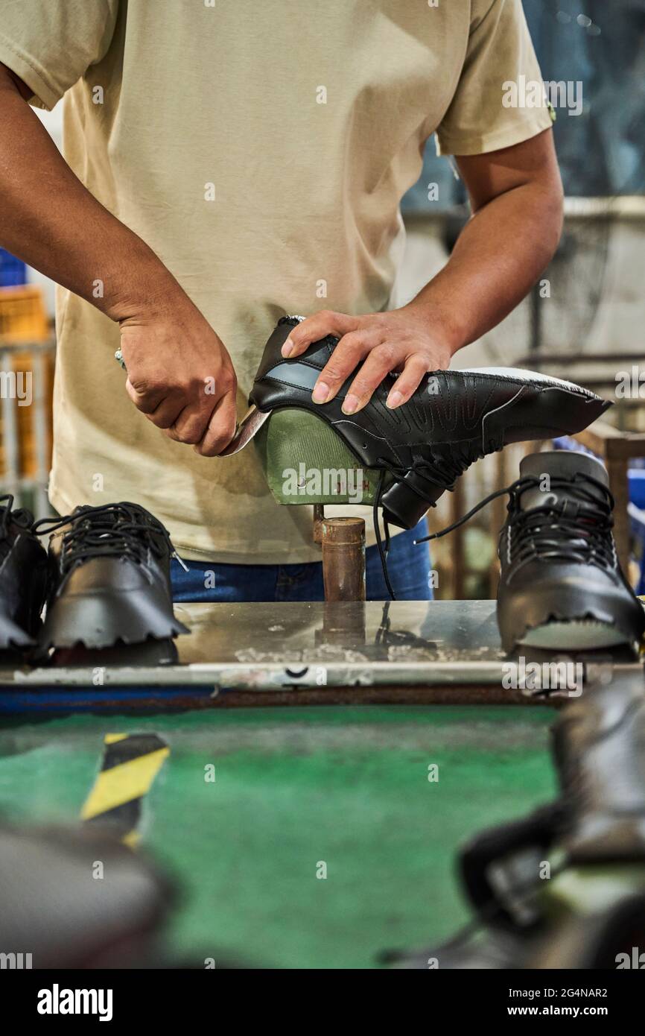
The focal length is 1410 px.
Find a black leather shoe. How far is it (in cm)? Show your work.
Location: (424, 419)
Endpoints: (252, 401), (585, 425)
Size in the image = √((585 − 252)² + (425 − 401)²) = 334 px
True size ≈ 28.6 cm
Distance from the camera = focal length × true size ÷ size in the image = 1410 × 28.6 ÷ 334 = 120.7 cm
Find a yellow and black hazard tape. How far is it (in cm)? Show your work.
Location: (124, 781)
Endpoints: (106, 826), (143, 733)
Size in the image = √((143 − 106)² + (826 − 733)²) = 100 px
True size ≈ 6.7 cm
Distance from the camera = focal length × true size ÷ size in the image = 1410 × 6.7 ÷ 100 = 94.5 cm
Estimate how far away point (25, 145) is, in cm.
120.8
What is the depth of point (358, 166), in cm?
138.1
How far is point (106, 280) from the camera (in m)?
1.226
